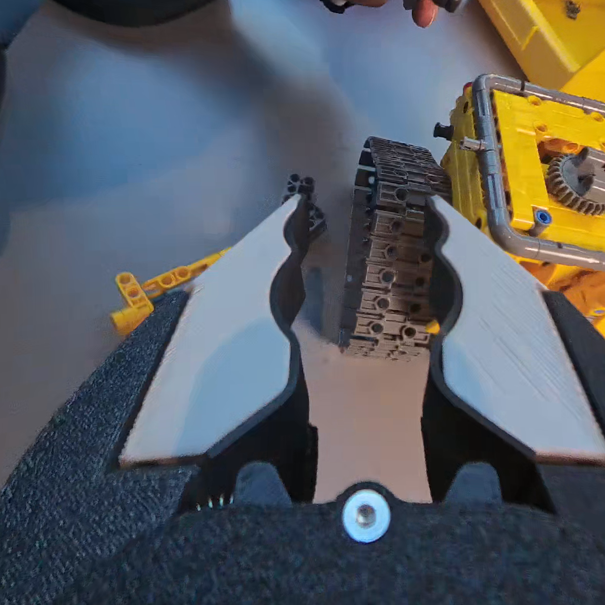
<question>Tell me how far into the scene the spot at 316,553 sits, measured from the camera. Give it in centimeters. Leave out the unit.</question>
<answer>5.3</answer>
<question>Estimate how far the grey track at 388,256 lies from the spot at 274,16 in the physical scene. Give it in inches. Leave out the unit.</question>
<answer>10.8</answer>
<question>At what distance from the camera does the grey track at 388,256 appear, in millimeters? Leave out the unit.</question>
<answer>186</answer>
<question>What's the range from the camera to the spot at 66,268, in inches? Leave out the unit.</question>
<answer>9.3</answer>
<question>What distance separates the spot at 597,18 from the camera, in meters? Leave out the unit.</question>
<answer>0.410</answer>
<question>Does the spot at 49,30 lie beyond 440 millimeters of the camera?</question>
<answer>No.</answer>
